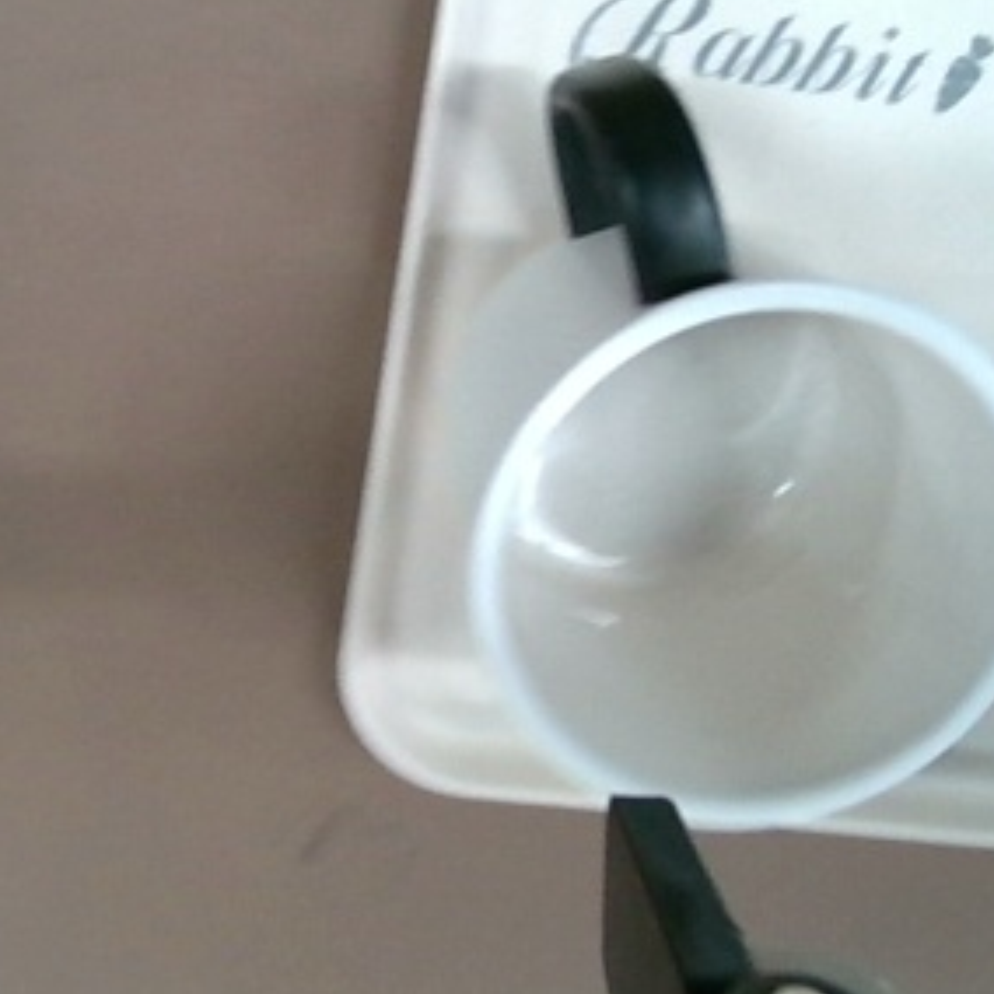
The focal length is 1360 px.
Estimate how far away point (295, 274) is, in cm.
29.1
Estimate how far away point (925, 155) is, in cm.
28.6
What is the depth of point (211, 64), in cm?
27.7
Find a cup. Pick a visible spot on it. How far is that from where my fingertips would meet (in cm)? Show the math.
Where the fingertips would meet: at (258, 884), depth ≈ 16.4 cm
Cup: at (764, 558), depth ≈ 30.3 cm
Ahead = object depth - fingertip depth = 30.3 - 16.4 = 13.9 cm
Right of the fingertips ≈ 10.4 cm
Down from the fingertips ≈ -2.0 cm
Straight-line distance = √(ahead² + right² + down²) = √(13.9² + 10.4² + (-2.0)²) = 17.5 cm
